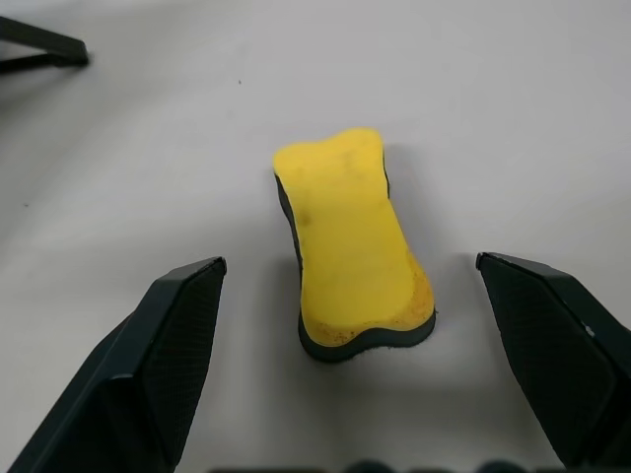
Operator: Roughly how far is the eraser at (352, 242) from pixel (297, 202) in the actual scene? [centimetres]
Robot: 2.2 centimetres.
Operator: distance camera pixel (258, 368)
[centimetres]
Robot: 10.8 centimetres.
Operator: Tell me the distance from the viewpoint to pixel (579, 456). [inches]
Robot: 2.6 inches.
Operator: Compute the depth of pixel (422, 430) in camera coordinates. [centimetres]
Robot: 9.3 centimetres.
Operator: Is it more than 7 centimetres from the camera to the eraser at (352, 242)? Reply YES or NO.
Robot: YES.
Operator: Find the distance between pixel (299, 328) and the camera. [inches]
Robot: 4.3 inches.
